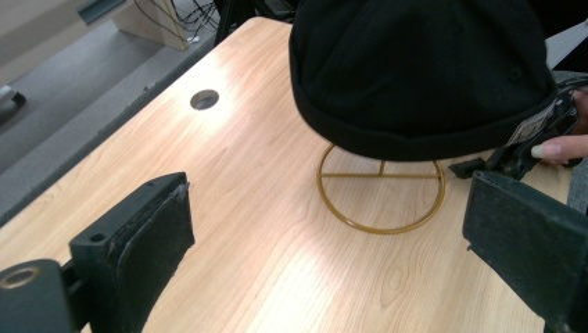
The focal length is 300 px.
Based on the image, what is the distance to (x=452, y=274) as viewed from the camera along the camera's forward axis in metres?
0.312

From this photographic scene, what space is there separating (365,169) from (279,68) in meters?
0.251

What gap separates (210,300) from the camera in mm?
324

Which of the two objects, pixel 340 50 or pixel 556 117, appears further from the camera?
pixel 556 117

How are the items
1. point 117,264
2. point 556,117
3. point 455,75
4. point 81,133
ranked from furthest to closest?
1. point 81,133
2. point 556,117
3. point 455,75
4. point 117,264

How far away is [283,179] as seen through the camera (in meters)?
0.400

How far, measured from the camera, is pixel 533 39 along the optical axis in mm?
191

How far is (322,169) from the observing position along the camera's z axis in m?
0.402

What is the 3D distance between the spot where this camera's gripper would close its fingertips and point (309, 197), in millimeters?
269

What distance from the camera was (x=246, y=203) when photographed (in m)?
0.386

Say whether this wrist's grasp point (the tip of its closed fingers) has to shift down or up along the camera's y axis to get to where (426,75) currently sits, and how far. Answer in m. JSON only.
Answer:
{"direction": "up", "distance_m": 0.062}

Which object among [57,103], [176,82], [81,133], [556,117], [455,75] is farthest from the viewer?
[57,103]

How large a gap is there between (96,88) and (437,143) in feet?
5.755

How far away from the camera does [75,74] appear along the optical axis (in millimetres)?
1597

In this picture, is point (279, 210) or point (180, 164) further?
point (180, 164)

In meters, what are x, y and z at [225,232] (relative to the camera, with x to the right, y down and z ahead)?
(-0.084, 0.080, 0.367)

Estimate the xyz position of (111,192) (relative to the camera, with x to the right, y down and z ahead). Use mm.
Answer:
(-256, 36, 419)

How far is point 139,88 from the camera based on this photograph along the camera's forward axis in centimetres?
147.3

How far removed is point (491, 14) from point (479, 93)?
0.152 feet

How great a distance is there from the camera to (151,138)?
0.468 m

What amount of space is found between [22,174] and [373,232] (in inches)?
59.17

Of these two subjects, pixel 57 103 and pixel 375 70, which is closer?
pixel 375 70

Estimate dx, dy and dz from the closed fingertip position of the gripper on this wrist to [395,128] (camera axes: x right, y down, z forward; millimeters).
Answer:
(57, -33, 84)

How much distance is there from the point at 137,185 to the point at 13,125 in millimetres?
1507

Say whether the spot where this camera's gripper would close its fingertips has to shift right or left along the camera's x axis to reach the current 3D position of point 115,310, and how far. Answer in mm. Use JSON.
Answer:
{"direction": "left", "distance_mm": 46}

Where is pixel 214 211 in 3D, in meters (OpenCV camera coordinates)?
(-0.102, 0.057, 0.384)
